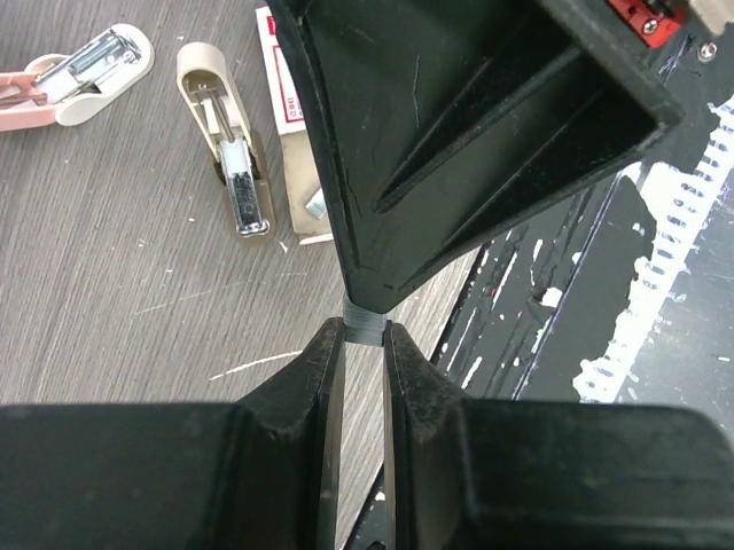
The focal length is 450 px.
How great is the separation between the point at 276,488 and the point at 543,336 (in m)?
0.276

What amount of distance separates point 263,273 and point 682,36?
0.297 m

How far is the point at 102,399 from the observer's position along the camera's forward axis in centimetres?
28.4

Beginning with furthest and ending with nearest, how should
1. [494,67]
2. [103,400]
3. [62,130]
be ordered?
[103,400] → [62,130] → [494,67]

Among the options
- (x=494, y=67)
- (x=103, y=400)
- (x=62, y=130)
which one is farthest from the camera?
(x=103, y=400)

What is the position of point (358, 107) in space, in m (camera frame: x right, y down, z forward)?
(-0.002, -0.031, 0.082)

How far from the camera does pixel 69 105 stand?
23.6 cm

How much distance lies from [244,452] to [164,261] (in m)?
0.263

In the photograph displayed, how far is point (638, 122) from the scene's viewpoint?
0.244 ft

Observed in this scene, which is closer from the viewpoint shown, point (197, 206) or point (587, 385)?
point (197, 206)

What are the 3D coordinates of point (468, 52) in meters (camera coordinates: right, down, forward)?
(0.018, -0.039, 0.077)

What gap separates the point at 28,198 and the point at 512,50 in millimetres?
293

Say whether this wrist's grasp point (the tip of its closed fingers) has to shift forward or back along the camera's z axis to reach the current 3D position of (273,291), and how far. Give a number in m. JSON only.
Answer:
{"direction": "forward", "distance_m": 0.133}

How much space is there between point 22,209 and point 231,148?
13.4 cm

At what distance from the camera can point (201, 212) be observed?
27.2 cm

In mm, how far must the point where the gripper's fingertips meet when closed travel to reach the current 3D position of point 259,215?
137

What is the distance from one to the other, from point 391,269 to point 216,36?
0.221 meters

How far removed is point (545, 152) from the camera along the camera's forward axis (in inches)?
3.53

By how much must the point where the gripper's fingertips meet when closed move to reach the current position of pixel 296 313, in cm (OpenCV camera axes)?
(-4.2, 0.6, 13.6)

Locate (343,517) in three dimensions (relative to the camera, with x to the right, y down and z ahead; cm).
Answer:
(-1.6, 16.6, 30.8)

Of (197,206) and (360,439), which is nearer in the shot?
(197,206)

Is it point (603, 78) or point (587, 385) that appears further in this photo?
point (587, 385)

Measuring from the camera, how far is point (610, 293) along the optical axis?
0.967 ft

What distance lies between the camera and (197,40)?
25.7 cm

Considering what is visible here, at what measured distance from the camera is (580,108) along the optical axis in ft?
0.273

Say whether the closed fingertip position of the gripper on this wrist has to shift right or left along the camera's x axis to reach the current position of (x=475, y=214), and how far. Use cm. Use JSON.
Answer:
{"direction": "right", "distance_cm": 2.7}

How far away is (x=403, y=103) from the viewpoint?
0.271ft
